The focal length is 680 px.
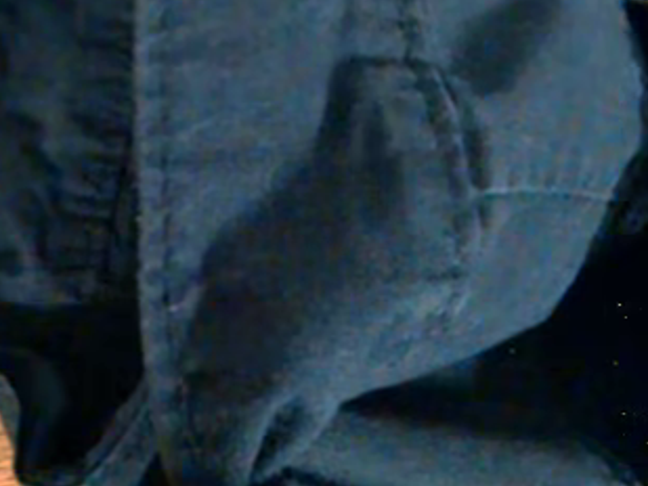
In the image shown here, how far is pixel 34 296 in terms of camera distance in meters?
0.144

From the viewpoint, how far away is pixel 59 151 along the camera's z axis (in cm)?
14.2

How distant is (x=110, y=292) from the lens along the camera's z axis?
14.7 cm

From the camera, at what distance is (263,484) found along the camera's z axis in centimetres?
7.3

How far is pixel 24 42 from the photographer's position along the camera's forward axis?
0.454 ft
